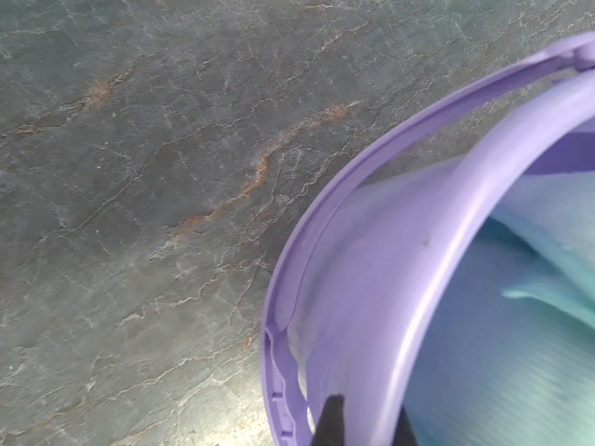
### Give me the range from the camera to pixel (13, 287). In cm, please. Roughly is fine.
24 centimetres

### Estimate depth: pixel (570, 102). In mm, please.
62 millimetres

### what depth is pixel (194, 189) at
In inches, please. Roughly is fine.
10 inches

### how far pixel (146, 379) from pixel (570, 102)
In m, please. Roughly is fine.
0.27 metres

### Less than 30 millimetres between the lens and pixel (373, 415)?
No

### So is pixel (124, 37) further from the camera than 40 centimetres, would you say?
No

